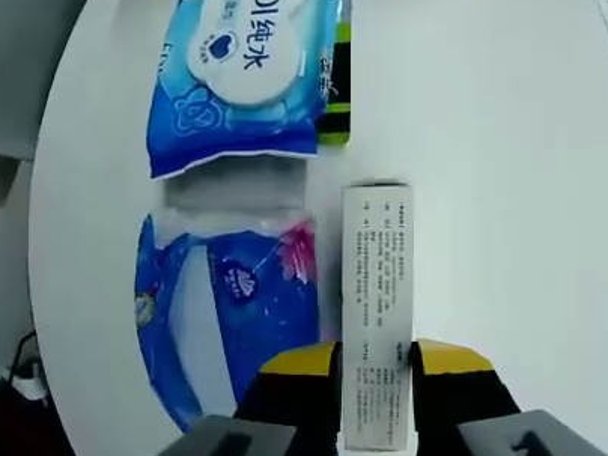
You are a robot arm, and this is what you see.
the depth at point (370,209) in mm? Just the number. 131
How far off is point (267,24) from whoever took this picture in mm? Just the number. 155
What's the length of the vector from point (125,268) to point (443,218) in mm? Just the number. 215
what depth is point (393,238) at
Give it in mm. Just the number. 125
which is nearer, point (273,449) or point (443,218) point (273,449)
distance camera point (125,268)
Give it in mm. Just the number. 200
